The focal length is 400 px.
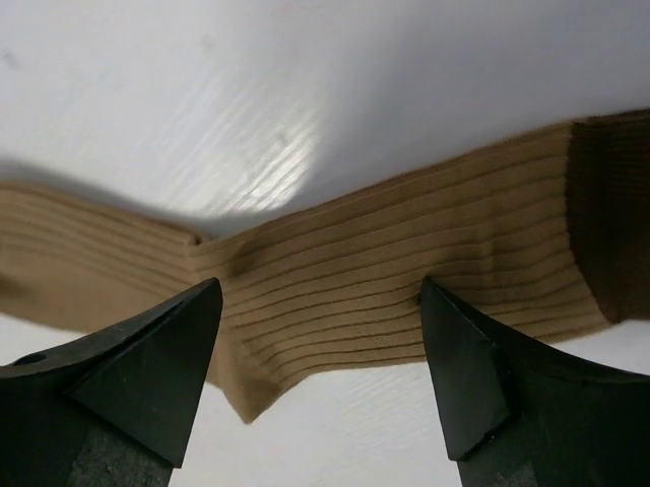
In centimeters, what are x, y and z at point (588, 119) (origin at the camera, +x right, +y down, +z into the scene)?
(7.2, -3.4, 11.1)

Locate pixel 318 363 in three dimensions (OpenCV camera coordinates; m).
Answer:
(-0.006, 0.052, 0.169)

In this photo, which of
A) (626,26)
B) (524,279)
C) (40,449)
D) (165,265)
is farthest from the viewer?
(165,265)

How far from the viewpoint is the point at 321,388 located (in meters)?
0.188

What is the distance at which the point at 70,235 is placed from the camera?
0.571 feet

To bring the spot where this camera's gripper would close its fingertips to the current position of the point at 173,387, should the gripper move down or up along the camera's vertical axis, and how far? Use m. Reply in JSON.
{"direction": "down", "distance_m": 0.020}

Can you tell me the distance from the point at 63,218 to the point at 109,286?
35 mm

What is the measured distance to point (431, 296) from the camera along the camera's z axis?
0.132 meters

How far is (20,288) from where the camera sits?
0.194 meters

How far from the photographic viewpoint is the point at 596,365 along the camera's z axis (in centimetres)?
7.6

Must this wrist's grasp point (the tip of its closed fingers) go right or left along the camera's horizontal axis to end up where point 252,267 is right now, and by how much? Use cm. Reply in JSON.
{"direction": "left", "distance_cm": 2.6}

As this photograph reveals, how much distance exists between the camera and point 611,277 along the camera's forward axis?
12.4 cm

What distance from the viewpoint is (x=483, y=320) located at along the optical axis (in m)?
0.104

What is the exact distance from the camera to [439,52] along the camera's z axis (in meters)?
0.116

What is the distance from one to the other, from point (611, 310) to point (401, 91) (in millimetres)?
98

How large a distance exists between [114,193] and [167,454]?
0.112 m

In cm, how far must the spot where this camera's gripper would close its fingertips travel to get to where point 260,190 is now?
4.4

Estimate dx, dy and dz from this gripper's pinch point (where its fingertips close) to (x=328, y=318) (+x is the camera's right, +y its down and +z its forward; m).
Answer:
(0.003, 0.011, 0.006)

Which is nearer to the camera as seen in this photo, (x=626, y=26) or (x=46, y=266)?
(x=626, y=26)

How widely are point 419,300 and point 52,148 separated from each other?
164 mm

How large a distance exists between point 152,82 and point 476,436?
0.497ft

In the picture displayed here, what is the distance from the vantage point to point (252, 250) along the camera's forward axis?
153 millimetres

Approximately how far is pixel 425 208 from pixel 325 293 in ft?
0.162

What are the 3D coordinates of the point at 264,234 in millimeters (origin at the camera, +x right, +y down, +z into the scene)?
(-26, -2, 150)

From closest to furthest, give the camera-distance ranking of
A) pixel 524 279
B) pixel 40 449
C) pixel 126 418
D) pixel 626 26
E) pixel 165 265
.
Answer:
1. pixel 40 449
2. pixel 126 418
3. pixel 626 26
4. pixel 524 279
5. pixel 165 265

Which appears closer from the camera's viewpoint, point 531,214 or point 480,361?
point 480,361
